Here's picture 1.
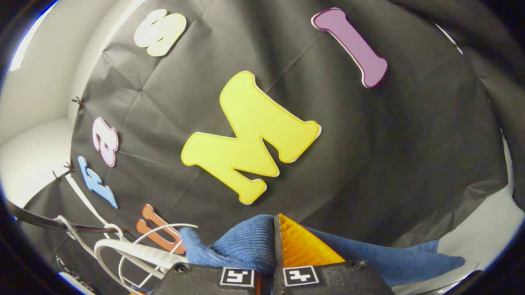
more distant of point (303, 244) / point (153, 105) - Point (153, 105)
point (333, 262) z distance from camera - 7.2 cm
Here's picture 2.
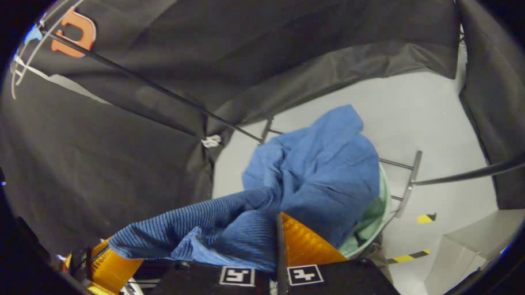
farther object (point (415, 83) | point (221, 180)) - Point (221, 180)
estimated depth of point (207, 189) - 120.0 cm
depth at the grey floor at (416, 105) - 64.3 cm
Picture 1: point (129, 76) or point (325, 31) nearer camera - Point (325, 31)
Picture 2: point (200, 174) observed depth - 118.6 cm
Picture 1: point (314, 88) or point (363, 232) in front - Point (314, 88)
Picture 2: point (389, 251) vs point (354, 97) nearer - Point (389, 251)
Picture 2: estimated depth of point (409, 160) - 64.5 cm
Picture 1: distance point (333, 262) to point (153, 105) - 64.4 cm
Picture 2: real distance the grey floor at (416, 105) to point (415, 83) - 13.9 cm
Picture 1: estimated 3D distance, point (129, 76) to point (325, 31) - 70.2 cm
